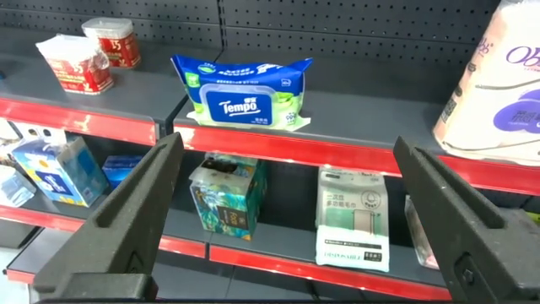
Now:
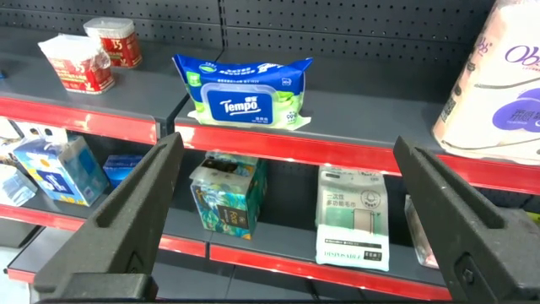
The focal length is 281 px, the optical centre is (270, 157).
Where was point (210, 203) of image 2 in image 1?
[210, 204]
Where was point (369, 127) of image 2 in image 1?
[370, 127]
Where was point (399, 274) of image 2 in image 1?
[399, 275]
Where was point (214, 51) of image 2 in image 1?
[213, 52]
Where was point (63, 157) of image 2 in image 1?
[62, 158]
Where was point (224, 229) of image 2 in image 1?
[224, 230]
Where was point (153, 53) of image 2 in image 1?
[153, 53]
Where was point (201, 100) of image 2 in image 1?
[200, 101]
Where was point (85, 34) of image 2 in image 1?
[83, 34]
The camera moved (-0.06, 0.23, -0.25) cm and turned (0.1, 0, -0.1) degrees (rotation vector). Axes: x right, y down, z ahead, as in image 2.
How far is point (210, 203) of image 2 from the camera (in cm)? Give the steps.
Match in image 1: (210, 204)
Lens distortion: small
Without the rotation = (210, 204) rotated by (-0.1, 0, 0.1) degrees = (210, 204)
Shift in y = 204 - 203 = 1 px, too small to triangulate
Estimated depth ≈ 64.2 cm
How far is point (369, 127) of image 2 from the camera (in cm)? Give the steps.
Match in image 1: (370, 127)
Lens distortion: small
Without the rotation = (370, 127) rotated by (-0.1, 0, 0.1) degrees = (370, 128)
Shift in x = 370 - 369 = 1 px, too small to triangulate
Estimated depth ≈ 44.2 cm
